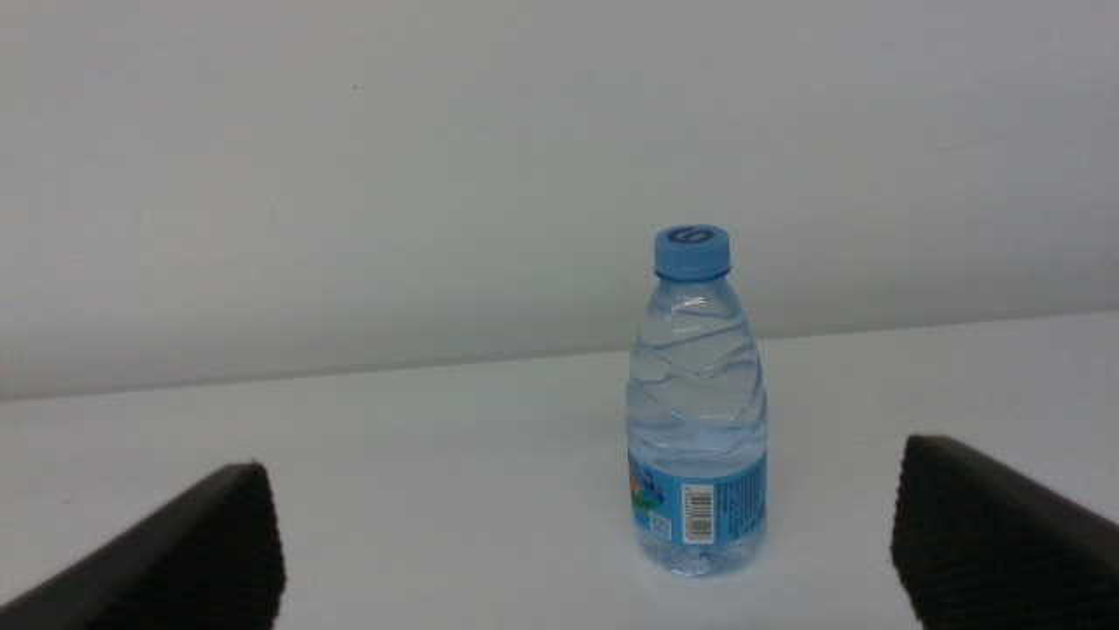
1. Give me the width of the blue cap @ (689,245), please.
About 1.2 in
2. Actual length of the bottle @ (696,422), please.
About 6.4 in
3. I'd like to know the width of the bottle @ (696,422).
About 2.3 in
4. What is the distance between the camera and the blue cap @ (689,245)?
About 12.3 in
